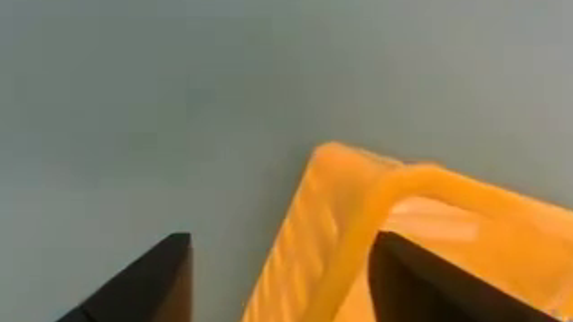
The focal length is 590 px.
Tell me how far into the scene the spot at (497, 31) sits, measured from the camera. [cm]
14.3 cm.
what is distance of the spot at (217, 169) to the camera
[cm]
14.2 cm.
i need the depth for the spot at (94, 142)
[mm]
133 mm.
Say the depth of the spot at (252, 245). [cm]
15.1 cm.
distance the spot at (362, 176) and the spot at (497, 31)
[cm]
5.9 cm.
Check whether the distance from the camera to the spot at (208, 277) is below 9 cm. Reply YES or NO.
NO.
